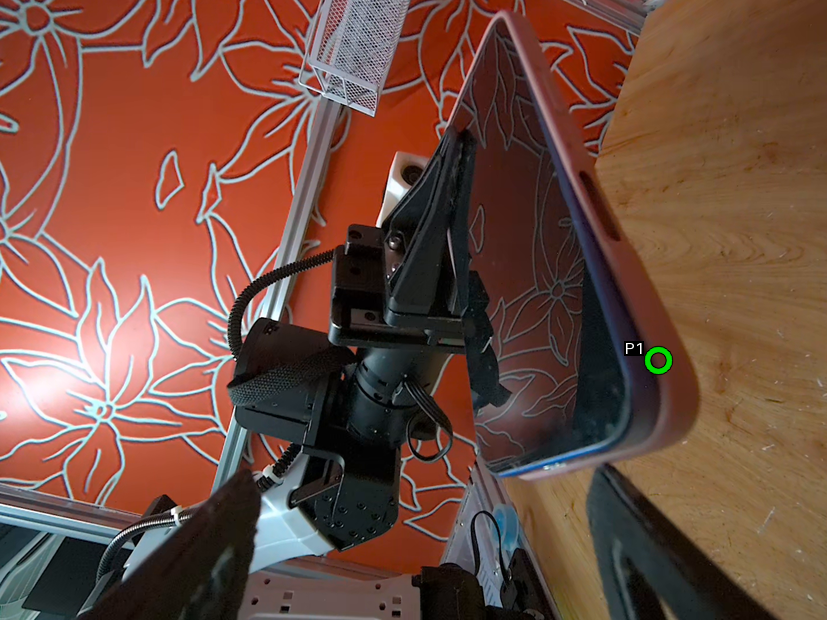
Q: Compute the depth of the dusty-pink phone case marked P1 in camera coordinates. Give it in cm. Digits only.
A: 7.9
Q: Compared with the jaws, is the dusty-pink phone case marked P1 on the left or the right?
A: right
